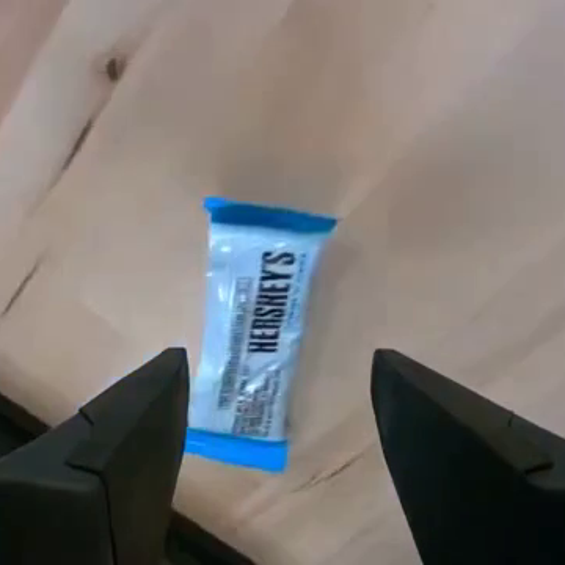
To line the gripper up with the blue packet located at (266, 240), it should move zero centimetres to the left and two centimetres up.
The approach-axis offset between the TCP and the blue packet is three centimetres.
